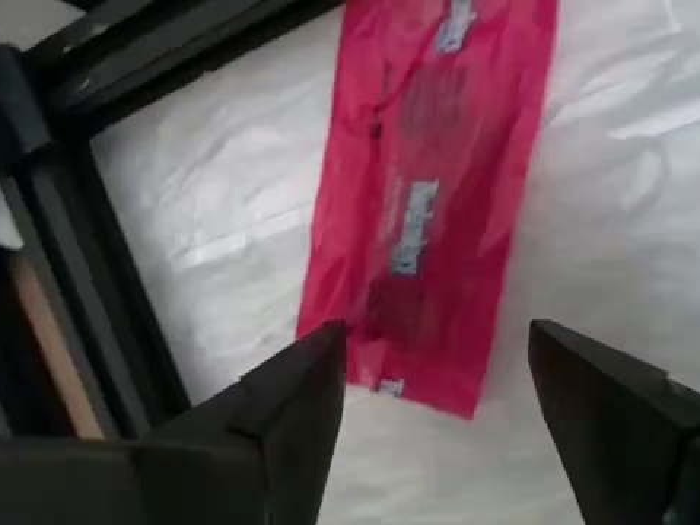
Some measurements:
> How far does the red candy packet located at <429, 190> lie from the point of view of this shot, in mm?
124 mm
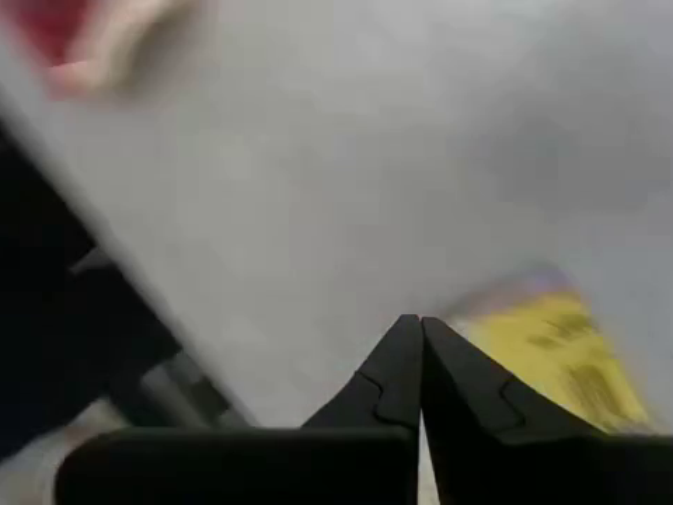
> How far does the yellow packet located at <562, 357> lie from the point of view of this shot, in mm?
154 mm
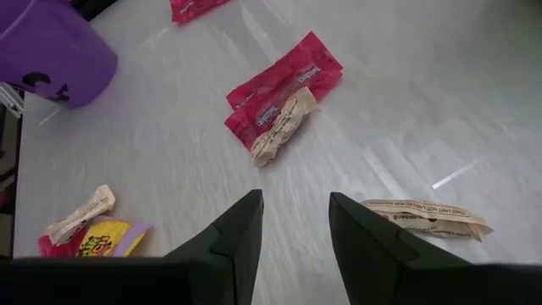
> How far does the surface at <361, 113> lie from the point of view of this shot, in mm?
234 mm
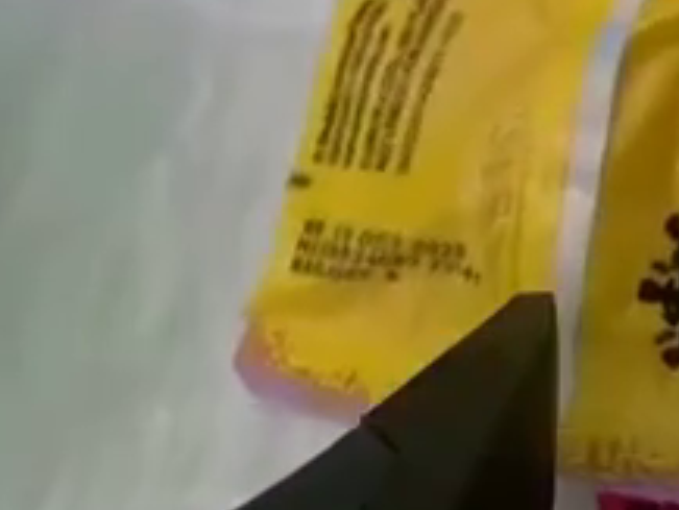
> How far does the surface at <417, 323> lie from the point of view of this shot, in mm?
123 mm
